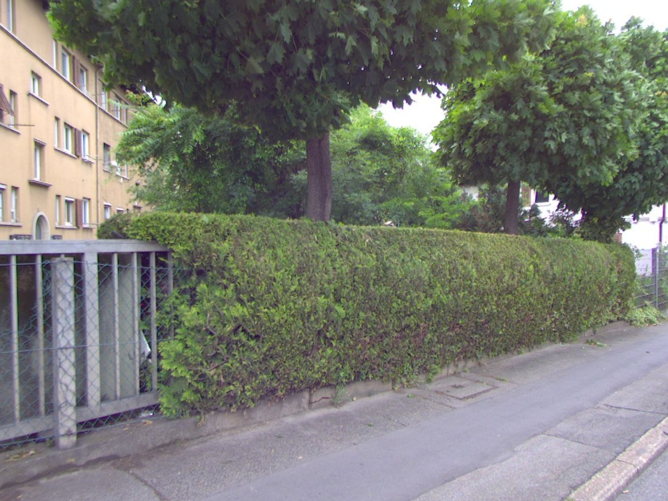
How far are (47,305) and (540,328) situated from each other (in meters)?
6.71

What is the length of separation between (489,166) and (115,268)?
6.04 meters

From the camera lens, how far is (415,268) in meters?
5.35

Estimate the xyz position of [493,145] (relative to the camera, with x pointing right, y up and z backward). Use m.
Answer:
(2.14, 1.36, -7.32)

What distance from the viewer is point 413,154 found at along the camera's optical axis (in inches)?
511

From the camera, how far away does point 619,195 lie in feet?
34.7

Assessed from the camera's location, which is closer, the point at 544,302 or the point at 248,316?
the point at 248,316

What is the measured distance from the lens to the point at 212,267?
3.67m

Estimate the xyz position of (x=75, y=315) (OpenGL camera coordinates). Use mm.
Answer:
(-1542, -374, -2986)

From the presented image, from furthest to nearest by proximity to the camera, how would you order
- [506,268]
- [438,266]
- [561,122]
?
[561,122] > [506,268] > [438,266]

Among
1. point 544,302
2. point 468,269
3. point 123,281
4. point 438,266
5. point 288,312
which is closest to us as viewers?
point 123,281

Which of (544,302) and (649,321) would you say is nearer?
(544,302)

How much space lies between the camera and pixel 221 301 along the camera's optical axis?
369 cm

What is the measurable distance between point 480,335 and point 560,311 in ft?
7.93

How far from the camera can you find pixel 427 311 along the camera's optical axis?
18.1 feet

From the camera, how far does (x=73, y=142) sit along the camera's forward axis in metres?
21.5

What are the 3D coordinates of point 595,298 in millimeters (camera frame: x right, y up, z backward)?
(4415, -784, -9359)

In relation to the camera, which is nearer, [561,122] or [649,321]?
[561,122]

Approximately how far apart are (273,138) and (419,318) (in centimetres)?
229

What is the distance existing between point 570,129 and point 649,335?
4652 mm

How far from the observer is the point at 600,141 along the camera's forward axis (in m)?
7.38

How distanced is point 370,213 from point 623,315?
5.42m

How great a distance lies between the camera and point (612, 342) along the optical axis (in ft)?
28.9
